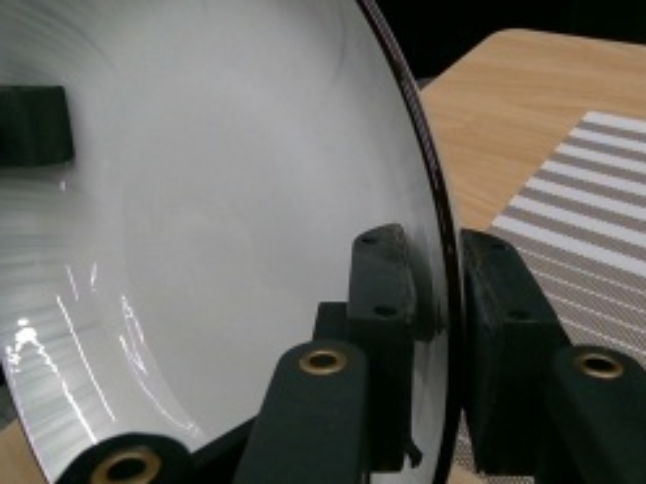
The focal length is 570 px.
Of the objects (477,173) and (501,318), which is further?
(477,173)

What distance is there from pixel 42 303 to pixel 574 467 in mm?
189

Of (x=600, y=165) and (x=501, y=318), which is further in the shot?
(x=600, y=165)

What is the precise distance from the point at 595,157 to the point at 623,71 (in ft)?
0.415

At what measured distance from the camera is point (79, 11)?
0.167 metres

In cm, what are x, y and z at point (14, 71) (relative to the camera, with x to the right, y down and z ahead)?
(-9.2, -5.1, 18.1)

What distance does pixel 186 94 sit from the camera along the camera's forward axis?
0.169 metres

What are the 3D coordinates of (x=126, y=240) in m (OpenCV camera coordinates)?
(-0.065, 0.000, 0.195)

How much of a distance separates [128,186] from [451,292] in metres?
0.134

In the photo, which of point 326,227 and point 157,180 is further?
point 157,180

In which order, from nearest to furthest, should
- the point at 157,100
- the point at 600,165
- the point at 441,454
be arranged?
the point at 441,454 → the point at 157,100 → the point at 600,165

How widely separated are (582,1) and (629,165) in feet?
3.648

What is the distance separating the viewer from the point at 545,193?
0.376 meters

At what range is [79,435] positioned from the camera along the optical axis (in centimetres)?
19.8

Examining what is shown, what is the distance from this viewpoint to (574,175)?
0.382 m

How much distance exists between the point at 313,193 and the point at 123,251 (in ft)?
0.278

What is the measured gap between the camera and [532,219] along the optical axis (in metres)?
0.362

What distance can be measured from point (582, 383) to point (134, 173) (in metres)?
0.157

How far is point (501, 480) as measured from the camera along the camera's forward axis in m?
0.246

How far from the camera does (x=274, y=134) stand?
149 millimetres

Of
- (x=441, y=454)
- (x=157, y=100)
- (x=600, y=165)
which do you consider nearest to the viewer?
(x=441, y=454)

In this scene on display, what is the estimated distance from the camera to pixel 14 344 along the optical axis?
0.204 meters

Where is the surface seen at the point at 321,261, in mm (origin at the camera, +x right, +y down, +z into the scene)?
(0, 5, 146)
